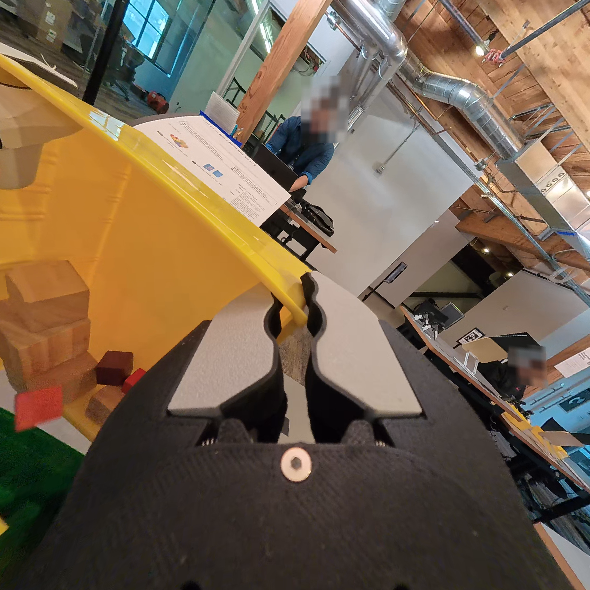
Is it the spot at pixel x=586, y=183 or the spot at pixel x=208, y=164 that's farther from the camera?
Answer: the spot at pixel x=586, y=183
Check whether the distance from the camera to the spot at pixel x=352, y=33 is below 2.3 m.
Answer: no
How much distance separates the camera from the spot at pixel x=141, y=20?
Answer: about 4.12 m
